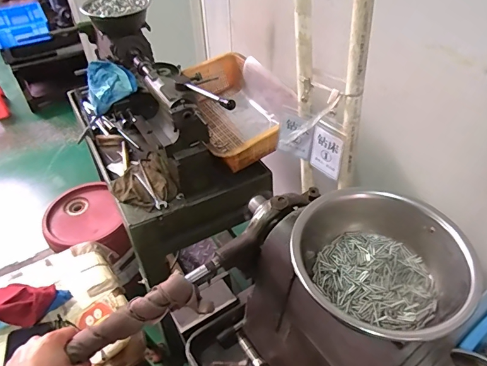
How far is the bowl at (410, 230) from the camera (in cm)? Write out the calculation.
Edge pixels: (292, 264), (480, 264)
Actual size: about 19.9 cm
Apparent size = 480 - 292 = 188 px
Focal length: about 390 px
Depth = focal length * actual size / apparent size = 390 * 19.9 / 188 = 41.3 cm
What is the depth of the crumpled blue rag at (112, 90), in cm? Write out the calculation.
Edge pixels: (100, 60), (100, 115)
Actual size: about 13.5 cm
Apparent size = 115 - 60 = 55 px
Depth = focal length * actual size / apparent size = 390 * 13.5 / 55 = 95.7 cm
